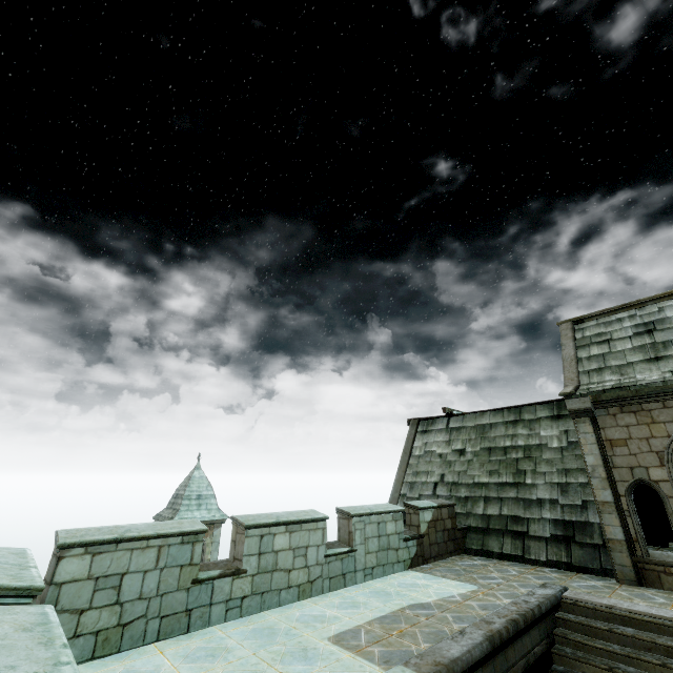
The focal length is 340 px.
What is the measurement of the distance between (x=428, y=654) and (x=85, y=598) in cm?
540

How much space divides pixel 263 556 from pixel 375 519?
3.74m

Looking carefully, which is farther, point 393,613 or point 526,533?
point 526,533

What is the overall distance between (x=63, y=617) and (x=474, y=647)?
6355 millimetres

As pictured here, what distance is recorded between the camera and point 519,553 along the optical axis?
11023 millimetres

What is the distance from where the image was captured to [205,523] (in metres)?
33.7

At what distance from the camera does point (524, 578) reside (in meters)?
9.16

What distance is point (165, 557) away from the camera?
20.1 ft

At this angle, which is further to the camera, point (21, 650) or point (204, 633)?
point (204, 633)

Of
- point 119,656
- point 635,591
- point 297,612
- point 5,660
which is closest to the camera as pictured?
point 5,660

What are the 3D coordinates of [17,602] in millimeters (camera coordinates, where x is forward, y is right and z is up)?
(3061, -2903, -2415)

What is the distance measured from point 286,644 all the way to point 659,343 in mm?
12648

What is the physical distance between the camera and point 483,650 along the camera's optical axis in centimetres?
541

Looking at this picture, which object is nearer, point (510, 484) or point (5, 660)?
point (5, 660)

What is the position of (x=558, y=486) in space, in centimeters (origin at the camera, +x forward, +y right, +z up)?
(1173, 776, -523)

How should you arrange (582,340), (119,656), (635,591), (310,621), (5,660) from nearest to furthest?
(5,660), (119,656), (310,621), (635,591), (582,340)

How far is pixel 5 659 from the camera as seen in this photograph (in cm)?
175

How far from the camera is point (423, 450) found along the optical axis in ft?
55.8

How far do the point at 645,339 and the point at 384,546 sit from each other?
10.4 meters

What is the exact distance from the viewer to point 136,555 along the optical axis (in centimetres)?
587

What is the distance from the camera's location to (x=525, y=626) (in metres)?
6.44

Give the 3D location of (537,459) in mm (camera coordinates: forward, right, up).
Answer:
(12906, 7724, -4699)

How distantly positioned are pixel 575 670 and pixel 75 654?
29.8 feet
